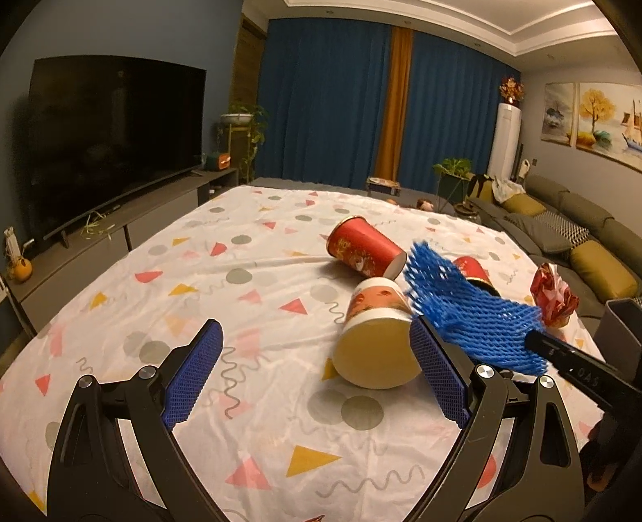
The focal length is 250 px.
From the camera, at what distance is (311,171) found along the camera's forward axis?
3147 mm

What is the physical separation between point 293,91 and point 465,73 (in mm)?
2308

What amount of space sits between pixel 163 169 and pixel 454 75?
339.9cm

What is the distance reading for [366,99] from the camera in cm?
258.9

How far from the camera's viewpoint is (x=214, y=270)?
11.57 inches

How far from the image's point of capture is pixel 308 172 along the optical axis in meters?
3.165

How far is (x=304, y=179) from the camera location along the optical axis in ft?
10.545

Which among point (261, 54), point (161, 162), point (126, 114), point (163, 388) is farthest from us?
point (261, 54)

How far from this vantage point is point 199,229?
38.6cm

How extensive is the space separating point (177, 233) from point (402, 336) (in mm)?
371

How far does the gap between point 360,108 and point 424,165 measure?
1098 millimetres

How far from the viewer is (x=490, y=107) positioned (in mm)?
2281

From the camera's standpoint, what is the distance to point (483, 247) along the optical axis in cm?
45.4

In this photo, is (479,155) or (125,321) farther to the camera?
(479,155)

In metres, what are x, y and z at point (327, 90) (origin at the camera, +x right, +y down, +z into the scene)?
(0.097, -2.126, 2.592)

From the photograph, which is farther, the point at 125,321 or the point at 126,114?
the point at 126,114

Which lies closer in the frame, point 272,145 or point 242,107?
point 242,107

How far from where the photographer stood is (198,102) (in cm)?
140.9

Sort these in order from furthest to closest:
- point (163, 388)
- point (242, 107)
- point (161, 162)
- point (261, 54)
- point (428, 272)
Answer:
point (261, 54)
point (242, 107)
point (161, 162)
point (428, 272)
point (163, 388)

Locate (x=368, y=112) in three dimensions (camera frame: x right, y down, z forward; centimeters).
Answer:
(59.9, -184.0, 267.2)

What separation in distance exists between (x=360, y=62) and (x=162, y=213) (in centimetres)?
284.1

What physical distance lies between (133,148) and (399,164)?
2.890m

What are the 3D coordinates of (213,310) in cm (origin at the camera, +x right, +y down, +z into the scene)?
(-10.9, 5.1, 23.4)
